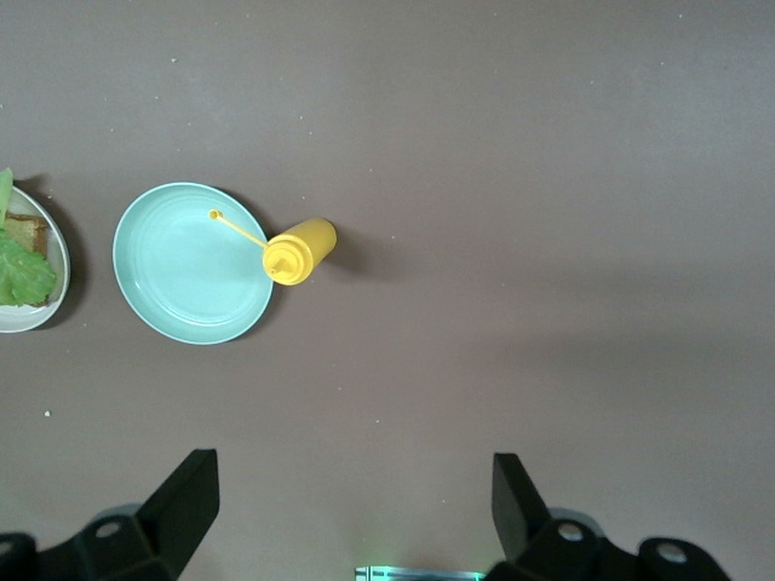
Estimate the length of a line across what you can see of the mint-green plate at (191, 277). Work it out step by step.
Physical size: about 19.7 cm
Edge pixels: (180, 183), (202, 344)
Apparent size = sqrt((202 - 180)^2 + (344 - 183)^2) = 162 px
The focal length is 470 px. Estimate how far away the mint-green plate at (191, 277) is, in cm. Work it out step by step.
Depth = focal length * physical size / apparent size = 470 * 19.7 / 162 = 57.2 cm
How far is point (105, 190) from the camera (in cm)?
56.8
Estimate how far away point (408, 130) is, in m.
0.523
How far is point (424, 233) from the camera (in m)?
0.552
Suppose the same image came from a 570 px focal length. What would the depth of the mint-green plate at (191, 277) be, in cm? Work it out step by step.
Depth = focal length * physical size / apparent size = 570 * 19.7 / 162 = 69.3 cm
